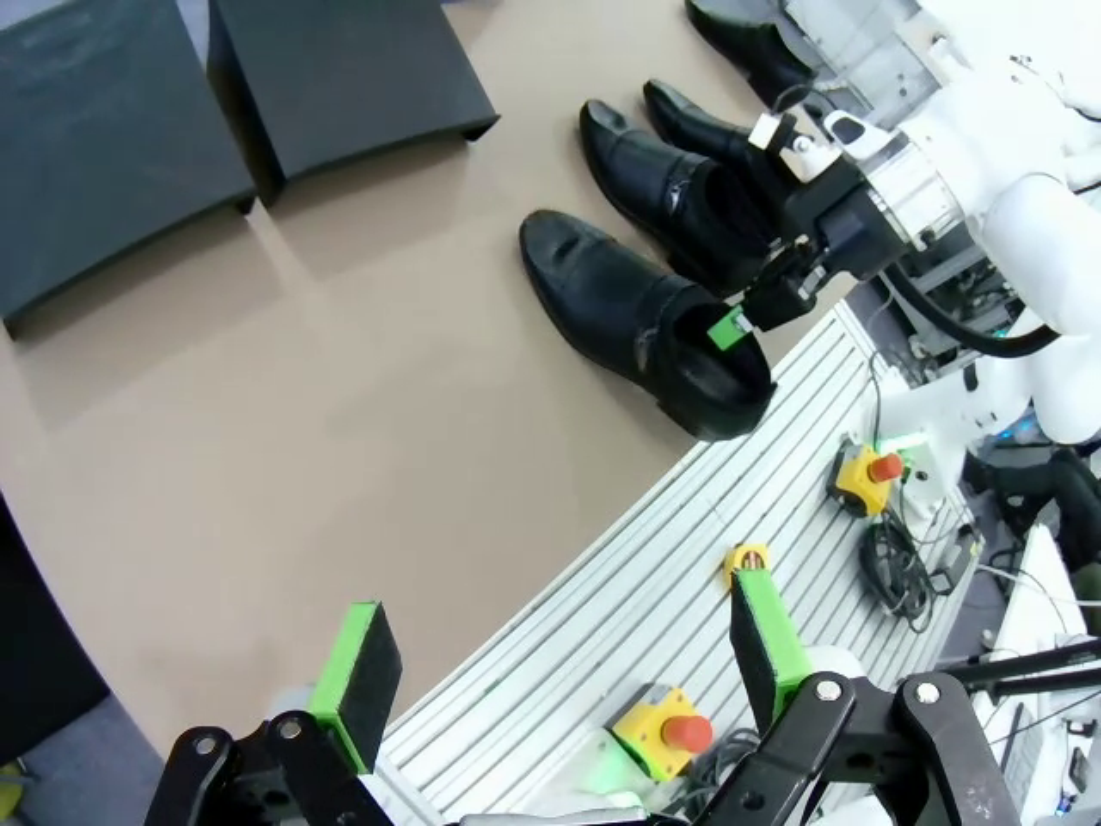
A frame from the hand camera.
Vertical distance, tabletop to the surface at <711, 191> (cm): 7.9
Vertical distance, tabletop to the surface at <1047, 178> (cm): 37.9
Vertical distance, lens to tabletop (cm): 44.3
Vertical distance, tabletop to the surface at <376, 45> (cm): 8.4
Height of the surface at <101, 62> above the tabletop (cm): 9.9
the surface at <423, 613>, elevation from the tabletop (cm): 0.0
